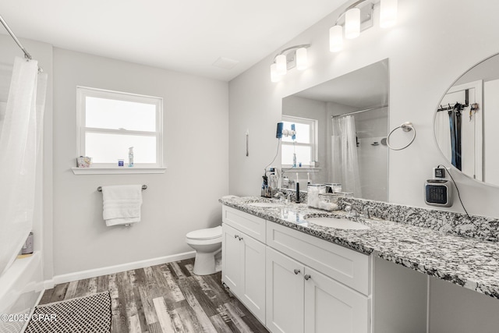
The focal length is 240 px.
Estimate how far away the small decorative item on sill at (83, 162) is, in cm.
250.0
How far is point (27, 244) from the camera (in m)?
2.09
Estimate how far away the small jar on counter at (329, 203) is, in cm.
178.8
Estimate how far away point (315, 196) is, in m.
1.91
